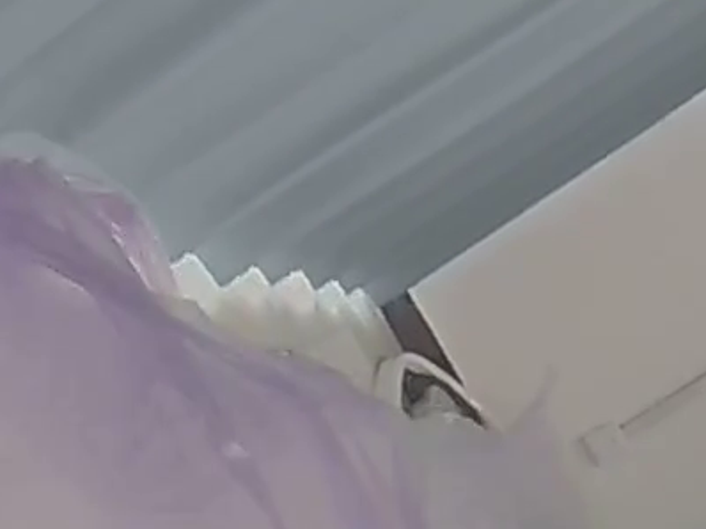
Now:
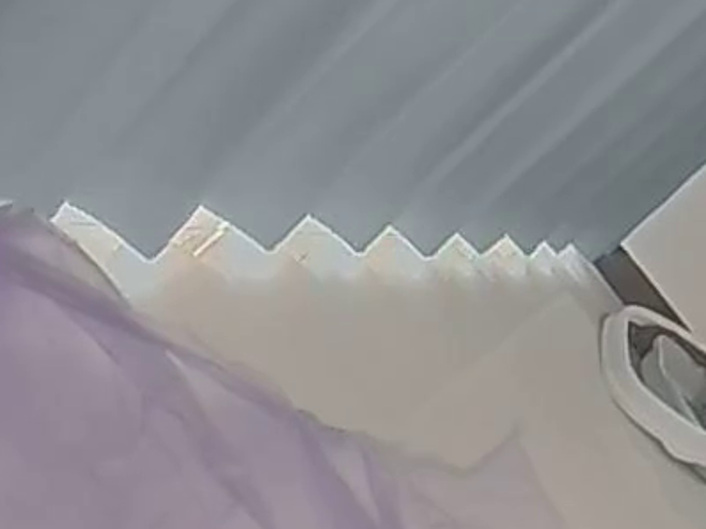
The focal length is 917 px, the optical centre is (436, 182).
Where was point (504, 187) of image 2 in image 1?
[310, 227]
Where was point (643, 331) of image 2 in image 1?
[417, 378]
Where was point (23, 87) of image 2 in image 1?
out of view
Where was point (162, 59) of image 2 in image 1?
out of view
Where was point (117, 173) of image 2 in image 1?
out of view
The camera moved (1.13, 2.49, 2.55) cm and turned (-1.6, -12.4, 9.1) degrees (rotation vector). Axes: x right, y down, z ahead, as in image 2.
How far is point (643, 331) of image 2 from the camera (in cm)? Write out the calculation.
In image 1: (417, 378)
Lens distortion: small
Corrected for the turn = (417, 378) rotated by (1.6, 12.4, -9.1) degrees = (647, 340)
Parallax in y = 340 − 331 = 9 px, too small to triangulate
Estimated depth ≈ 187.5 cm
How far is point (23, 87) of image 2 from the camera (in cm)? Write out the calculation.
In image 1: out of view, so can't triangulate
Estimated depth ≈ 66.0 cm
